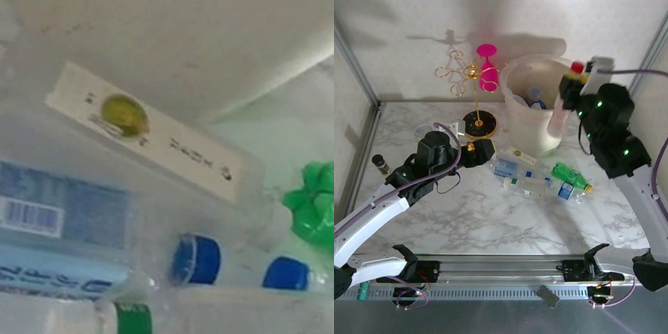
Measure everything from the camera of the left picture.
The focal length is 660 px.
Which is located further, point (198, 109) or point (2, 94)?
point (198, 109)

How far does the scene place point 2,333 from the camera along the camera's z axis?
366mm

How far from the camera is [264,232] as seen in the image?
424mm

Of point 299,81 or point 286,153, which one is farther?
point 299,81

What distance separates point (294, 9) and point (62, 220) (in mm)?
155

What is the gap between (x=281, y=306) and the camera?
38.0cm

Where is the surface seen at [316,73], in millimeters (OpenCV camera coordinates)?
(131, -82, 562)

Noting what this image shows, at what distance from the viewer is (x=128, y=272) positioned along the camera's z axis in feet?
1.152

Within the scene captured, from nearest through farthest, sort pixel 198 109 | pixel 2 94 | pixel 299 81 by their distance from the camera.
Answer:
1. pixel 2 94
2. pixel 198 109
3. pixel 299 81

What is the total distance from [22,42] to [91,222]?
106mm

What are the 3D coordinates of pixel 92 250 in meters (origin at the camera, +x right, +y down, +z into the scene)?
(-0.035, 0.041, 0.342)

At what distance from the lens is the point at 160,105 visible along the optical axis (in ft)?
1.392

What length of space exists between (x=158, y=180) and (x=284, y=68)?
0.100 m

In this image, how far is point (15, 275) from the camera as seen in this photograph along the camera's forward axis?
0.334 meters

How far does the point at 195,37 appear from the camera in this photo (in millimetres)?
357

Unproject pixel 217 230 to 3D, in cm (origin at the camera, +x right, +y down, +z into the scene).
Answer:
(3.1, 3.8, 40.3)

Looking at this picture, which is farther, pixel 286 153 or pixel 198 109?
pixel 286 153

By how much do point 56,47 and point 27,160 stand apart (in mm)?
66

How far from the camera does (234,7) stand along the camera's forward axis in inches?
12.85

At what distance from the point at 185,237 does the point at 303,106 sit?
0.649 ft

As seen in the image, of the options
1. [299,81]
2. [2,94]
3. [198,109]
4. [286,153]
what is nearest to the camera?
[2,94]

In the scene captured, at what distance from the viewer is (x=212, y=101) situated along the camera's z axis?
0.424 m

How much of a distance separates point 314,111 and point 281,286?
0.570 feet
